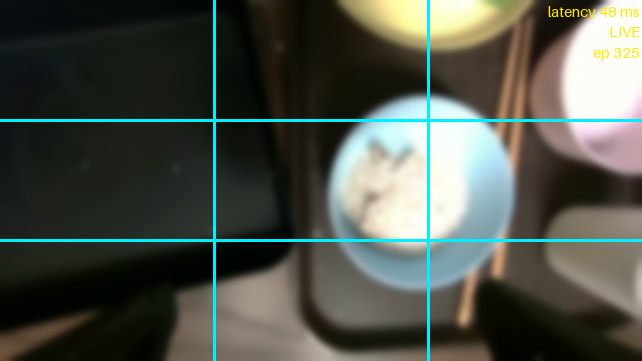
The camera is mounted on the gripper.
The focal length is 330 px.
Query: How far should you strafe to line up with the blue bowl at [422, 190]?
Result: 2.8 inches to the right, roughly.
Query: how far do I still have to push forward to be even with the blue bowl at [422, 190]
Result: Around 5.5 inches to go.
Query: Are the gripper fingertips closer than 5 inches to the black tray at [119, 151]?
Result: no
